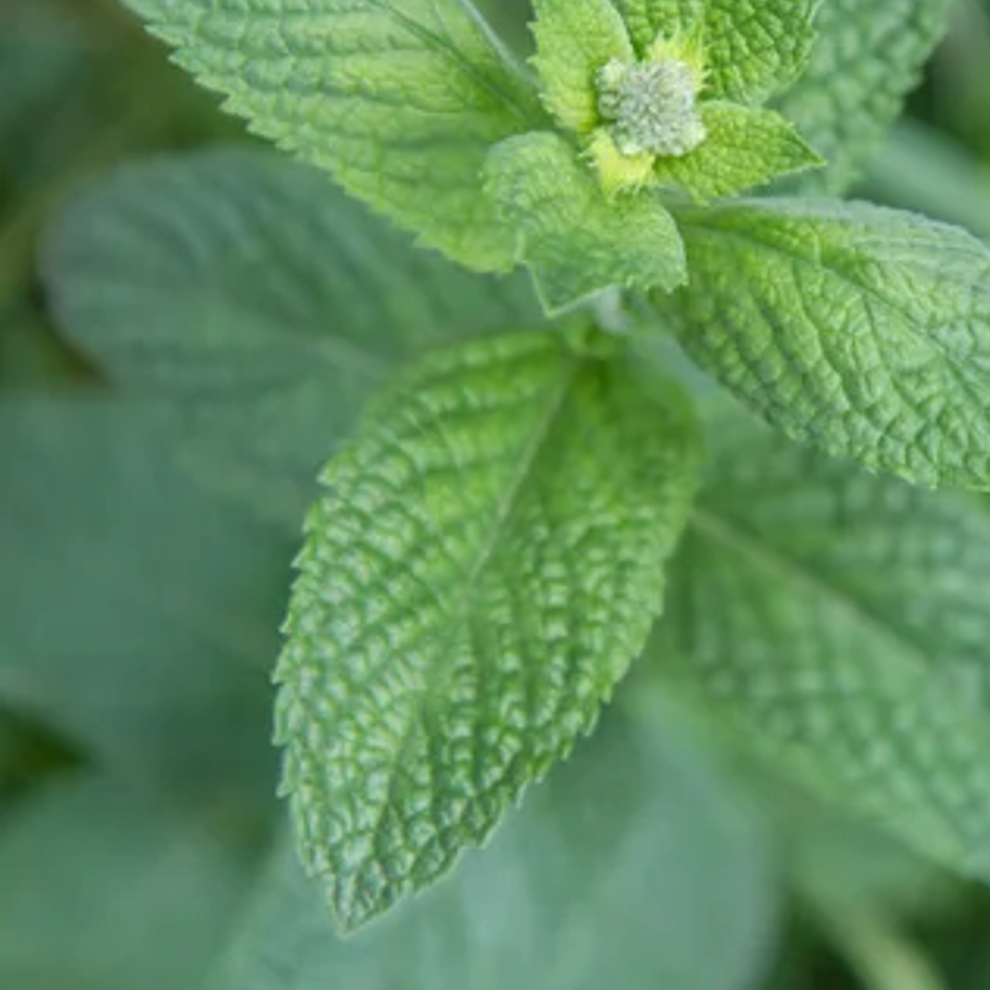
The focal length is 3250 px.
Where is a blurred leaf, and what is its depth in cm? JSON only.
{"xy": [932, 681], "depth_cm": 28.1}
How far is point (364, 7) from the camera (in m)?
0.250
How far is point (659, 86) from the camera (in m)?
0.248
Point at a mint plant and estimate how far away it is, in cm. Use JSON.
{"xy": [634, 355], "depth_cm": 27.4}
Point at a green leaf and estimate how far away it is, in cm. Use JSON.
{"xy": [468, 603], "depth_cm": 25.2}
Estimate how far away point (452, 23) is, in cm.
25.4
